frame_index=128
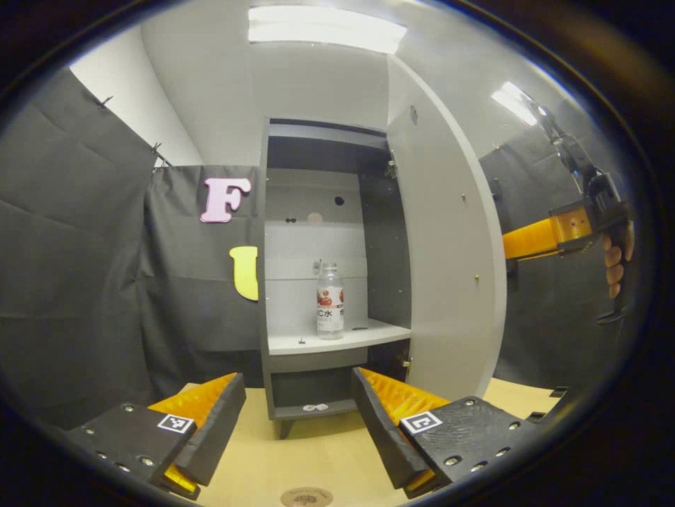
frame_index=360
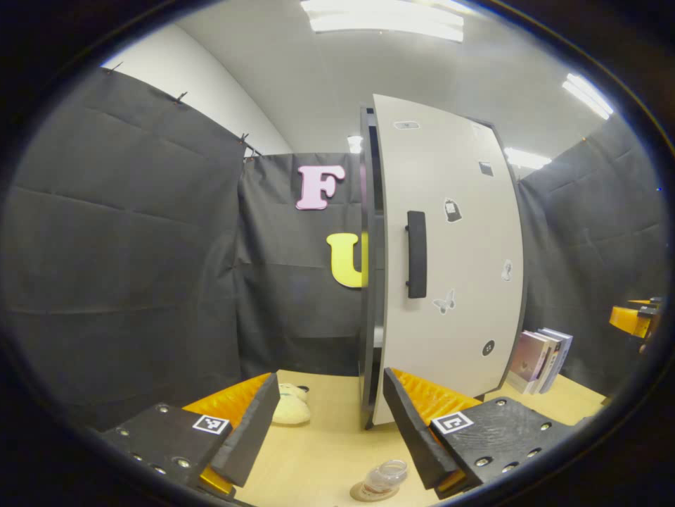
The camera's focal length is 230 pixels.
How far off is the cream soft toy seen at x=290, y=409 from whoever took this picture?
about 41.2cm
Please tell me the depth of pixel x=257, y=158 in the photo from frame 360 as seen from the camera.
about 114.6cm
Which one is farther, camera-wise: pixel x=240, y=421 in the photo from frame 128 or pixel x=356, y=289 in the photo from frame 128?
pixel x=356, y=289 in the photo from frame 128
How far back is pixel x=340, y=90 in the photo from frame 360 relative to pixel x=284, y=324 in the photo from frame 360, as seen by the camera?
about 63.5cm
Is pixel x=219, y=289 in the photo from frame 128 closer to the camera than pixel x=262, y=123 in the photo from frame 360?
yes
